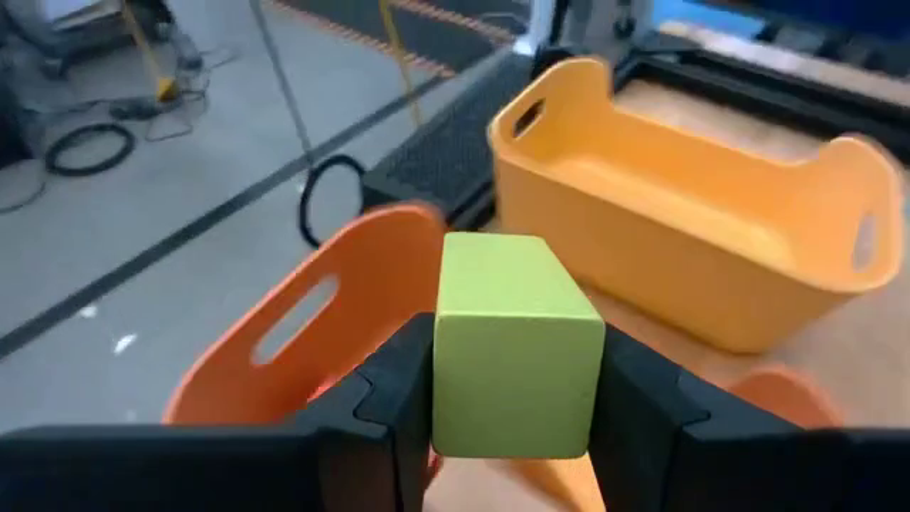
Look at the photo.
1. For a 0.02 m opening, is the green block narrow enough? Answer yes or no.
No.
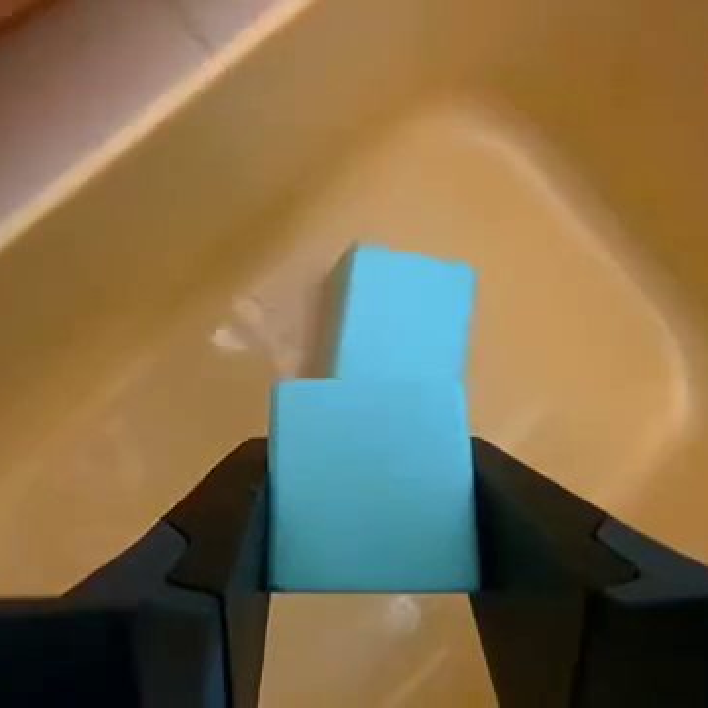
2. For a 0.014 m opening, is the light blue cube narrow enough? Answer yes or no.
No.
